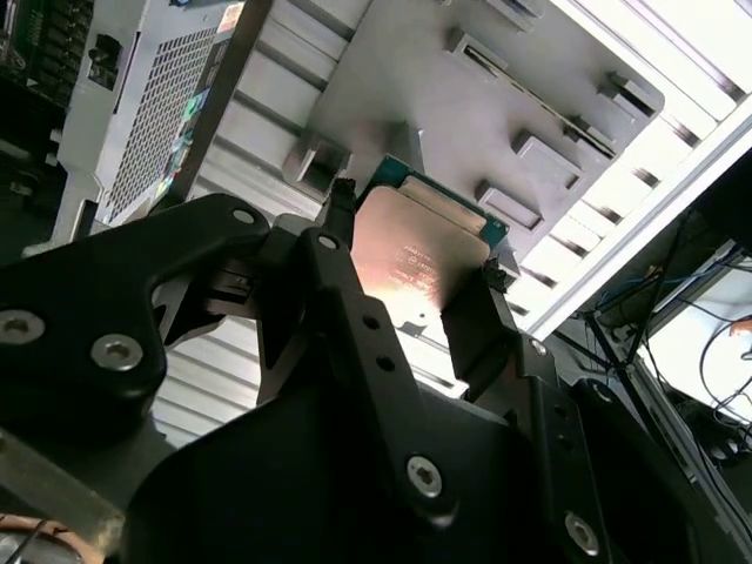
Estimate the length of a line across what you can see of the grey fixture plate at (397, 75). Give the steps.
True span ≈ 21.6 cm
Edge pixels: (353, 39), (600, 174)
Apparent span = √((600 - 353)² + (174 - 39)²) = 281 px
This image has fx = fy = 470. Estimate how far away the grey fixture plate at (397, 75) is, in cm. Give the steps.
Depth = focal length · true span / apparent span = 470 · 21.6 / 281 = 36.1 cm
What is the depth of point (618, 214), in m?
0.40
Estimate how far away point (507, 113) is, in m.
0.34
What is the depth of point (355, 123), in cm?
35.2
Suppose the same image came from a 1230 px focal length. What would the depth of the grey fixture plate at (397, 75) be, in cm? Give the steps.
Depth = focal length · true span / apparent span = 1230 · 21.6 / 281 = 94.5 cm
